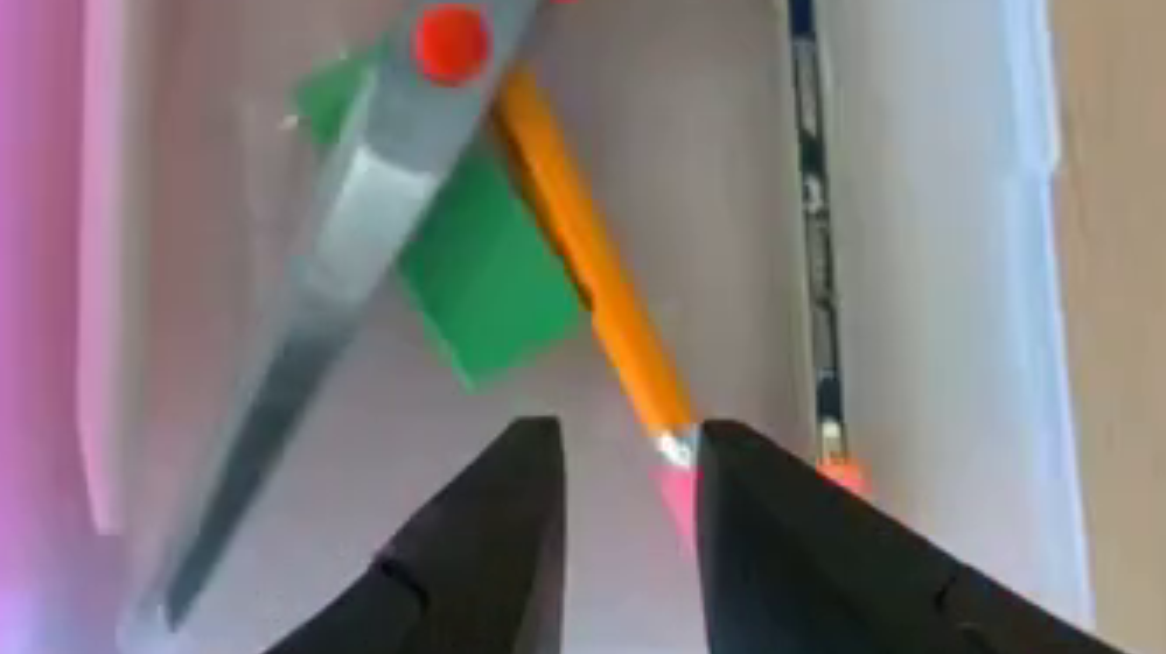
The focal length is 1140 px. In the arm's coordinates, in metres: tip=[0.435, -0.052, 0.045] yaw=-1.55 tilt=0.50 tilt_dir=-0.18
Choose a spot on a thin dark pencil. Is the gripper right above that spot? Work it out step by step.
Thin dark pencil: at (807, 99)
Spot straight below the gripper: (579, 469)
Error right in the image ≈ 0.035 m
Error up in the image ≈ 0.053 m
Image right, in the arm's axes = (cos(yaw), sin(yaw)) = (cos(-1.55), sin(-1.55)) = (0.021, -1.000)
Image up, in the arm's axes = (-sin(yaw), cos(yaw)) = (1.000, 0.021)
Move = error right * image right + error up * image up = 0.035 * (0.021, -1.000) + 0.053 * (1.000, 0.021) = (0.054, -0.034) m
New position = tip + move = (0.435, -0.052) + (0.054, -0.034) = (0.489, -0.086) m
Length of the move = sqrt(0.054^2 + (-0.034)^2) = 0.064 m
Lined up (within 0.02 m)? 0.064 >= 0.02, so no
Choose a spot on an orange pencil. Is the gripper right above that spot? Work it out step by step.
Orange pencil: at (590, 288)
Spot straight below the gripper: (579, 469)
Error right in the image ≈ 0.000 m
Error up in the image ≈ 0.024 m
Image right, in the arm's axes = (cos(yaw), sin(yaw)) = (cos(-1.55), sin(-1.55)) = (0.021, -1.000)
Image up, in the arm's axes = (-sin(yaw), cos(yaw)) = (1.000, 0.021)
Move = error right * image right + error up * image up = 0.000 * (0.021, -1.000) + 0.024 * (1.000, 0.021) = (0.024, 0.001) m
New position = tip + move = (0.435, -0.052) + (0.024, 0.001) = (0.459, -0.051) m
Length of the move = sqrt(0.024^2 + 0.001^2) = 0.024 m
Lined up (within 0.02 m)? 0.024 >= 0.02, so no
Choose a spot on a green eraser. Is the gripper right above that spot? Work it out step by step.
Green eraser: at (470, 271)
Spot straight below the gripper: (579, 469)
Error right in the image ≈ -0.015 m
Error up in the image ≈ 0.026 m
Image right, in the arm's axes = (cos(yaw), sin(yaw)) = (cos(-1.55), sin(-1.55)) = (0.021, -1.000)
Image up, in the arm's axes = (-sin(yaw), cos(yaw)) = (1.000, 0.021)
Move = error right * image right + error up * image up = -0.015 * (0.021, -1.000) + 0.026 * (1.000, 0.021) = (0.026, 0.016) m
New position = tip + move = (0.435, -0.052) + (0.026, 0.016) = (0.461, -0.036) m
Length of the move = sqrt(0.026^2 + 0.016^2) = 0.031 m
Lined up (within 0.02 m)? 0.031 >= 0.02, so no
